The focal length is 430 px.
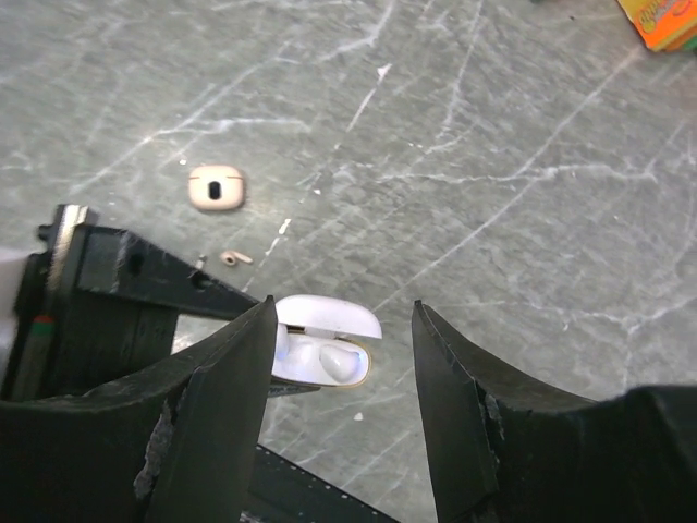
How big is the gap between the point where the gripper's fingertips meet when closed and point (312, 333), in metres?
0.05

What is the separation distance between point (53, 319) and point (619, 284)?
568mm

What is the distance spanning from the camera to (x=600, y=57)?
0.54 meters

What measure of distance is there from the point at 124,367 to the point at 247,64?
0.39 meters

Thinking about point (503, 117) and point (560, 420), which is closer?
point (560, 420)

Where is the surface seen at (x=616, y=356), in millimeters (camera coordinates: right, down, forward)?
(313, 118, 511)

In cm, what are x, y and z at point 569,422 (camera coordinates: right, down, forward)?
(2.2, 1.7, 4.3)

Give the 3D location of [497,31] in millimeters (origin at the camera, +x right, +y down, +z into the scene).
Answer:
(172, -279, 520)

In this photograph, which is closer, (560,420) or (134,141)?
(560,420)

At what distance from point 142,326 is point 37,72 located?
40.2 centimetres

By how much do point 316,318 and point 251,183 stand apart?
0.30 metres

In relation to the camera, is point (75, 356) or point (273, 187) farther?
point (273, 187)

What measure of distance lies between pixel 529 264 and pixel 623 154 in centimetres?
19.6

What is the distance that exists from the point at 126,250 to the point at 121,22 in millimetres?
432

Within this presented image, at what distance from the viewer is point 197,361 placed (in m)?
0.09

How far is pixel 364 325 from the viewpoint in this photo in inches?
7.55

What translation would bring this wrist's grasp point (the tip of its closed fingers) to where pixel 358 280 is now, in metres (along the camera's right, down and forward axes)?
(0.008, 0.005, 0.316)

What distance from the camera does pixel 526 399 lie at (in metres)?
0.07

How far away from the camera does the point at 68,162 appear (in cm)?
42.6

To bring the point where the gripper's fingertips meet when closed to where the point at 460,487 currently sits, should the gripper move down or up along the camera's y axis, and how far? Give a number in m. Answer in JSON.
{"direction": "down", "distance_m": 0.024}

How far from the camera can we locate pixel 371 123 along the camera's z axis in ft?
1.58

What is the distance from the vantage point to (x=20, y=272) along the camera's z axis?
13.0 centimetres

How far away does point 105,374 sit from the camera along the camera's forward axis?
0.15m

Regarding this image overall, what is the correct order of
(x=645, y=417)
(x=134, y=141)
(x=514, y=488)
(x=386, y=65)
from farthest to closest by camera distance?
(x=386, y=65) > (x=134, y=141) > (x=514, y=488) > (x=645, y=417)

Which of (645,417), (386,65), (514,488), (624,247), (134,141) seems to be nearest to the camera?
(645,417)

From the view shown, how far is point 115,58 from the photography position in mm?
442

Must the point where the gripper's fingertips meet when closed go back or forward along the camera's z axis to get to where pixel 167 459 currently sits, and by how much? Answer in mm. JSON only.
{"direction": "back", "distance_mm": 82}
